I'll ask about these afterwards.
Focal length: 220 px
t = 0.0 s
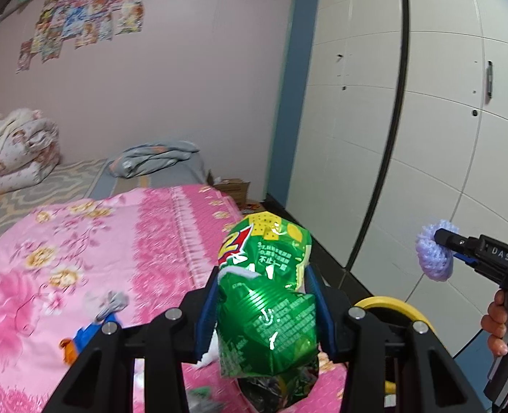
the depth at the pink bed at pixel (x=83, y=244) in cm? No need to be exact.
~46 centimetres
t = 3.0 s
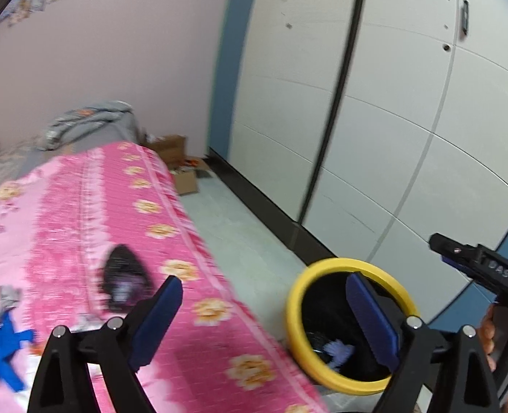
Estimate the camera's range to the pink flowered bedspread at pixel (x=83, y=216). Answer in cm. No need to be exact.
~34 centimetres
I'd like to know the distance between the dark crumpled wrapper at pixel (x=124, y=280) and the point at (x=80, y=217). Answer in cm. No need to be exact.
~24 centimetres
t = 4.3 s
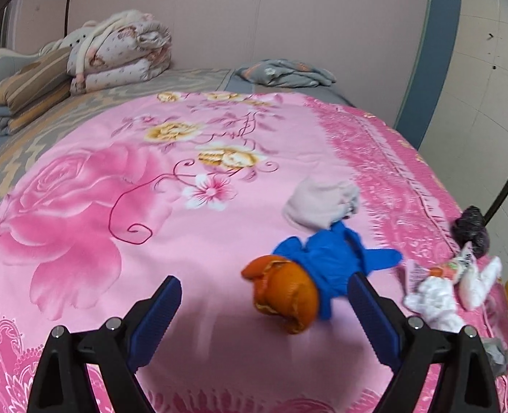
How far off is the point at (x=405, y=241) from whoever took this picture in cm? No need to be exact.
~22 centimetres
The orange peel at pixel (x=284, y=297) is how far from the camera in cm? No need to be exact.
~14 centimetres
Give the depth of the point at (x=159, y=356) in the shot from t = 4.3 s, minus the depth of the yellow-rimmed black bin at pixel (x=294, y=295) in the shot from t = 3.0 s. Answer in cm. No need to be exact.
-21 centimetres
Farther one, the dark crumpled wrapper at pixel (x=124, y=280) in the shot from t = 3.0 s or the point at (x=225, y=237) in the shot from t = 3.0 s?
The point at (x=225, y=237) in the shot from t = 3.0 s
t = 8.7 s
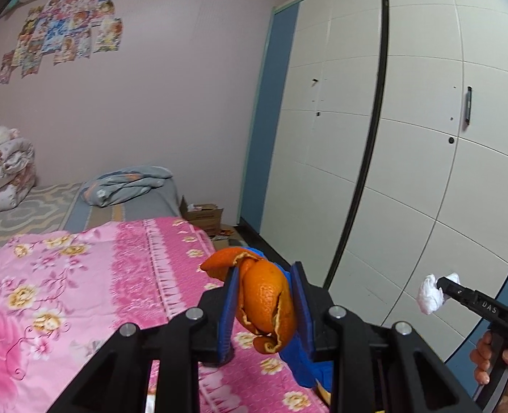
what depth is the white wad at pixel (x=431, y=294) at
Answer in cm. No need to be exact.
~19 centimetres
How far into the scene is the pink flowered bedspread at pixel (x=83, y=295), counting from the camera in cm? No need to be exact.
~40 centimetres
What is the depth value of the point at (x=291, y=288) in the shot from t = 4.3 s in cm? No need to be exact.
~14 centimetres
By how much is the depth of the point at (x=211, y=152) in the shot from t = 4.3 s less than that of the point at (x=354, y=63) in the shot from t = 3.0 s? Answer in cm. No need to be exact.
31 centimetres
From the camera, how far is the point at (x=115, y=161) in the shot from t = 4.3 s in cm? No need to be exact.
~28 centimetres
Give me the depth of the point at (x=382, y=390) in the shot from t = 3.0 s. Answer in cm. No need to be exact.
~19 centimetres
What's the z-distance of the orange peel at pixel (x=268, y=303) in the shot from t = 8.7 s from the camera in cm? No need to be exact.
~10 centimetres
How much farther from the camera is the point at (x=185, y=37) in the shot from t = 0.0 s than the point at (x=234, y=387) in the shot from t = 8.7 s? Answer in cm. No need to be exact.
96 centimetres
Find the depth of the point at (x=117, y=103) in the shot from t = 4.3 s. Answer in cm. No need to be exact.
~73 centimetres
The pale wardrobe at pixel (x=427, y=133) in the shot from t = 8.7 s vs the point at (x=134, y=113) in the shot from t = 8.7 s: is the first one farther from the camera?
No
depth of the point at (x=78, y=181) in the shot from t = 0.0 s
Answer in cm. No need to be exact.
~99 centimetres
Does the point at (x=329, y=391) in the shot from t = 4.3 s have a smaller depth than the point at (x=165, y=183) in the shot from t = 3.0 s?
Yes
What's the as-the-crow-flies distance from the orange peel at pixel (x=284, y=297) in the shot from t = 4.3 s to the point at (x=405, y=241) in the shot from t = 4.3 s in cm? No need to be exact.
~19 centimetres
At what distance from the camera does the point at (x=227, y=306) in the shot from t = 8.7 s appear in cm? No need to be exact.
~8 centimetres
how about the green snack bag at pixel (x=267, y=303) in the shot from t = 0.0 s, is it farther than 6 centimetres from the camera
Yes
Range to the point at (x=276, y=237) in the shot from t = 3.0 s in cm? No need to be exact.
~128 centimetres
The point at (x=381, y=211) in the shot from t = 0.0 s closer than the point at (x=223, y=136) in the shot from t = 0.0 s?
Yes
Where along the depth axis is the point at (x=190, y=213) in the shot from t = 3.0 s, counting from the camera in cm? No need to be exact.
~134 centimetres
